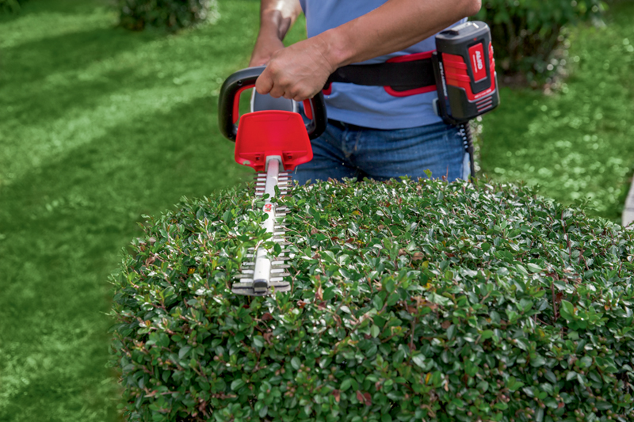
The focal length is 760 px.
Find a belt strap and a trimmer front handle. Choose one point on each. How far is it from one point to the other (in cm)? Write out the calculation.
Belt strap: pixel (387, 74), depth ≈ 161.7 cm
Trimmer front handle: pixel (250, 82), depth ≈ 147.9 cm
Offset across the image ≈ 28.4 cm
Depth offset = 161.7 - 147.9 = 13.8 cm
Total distance = sqrt(offset across the image^2 + depth offset^2) = sqrt(28.4^2 + 13.8^2) = 31.6 cm
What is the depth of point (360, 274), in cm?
117.4
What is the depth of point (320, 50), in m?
1.42
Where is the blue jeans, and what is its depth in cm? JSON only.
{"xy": [386, 153], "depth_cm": 167.2}
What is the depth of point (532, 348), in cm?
110.0
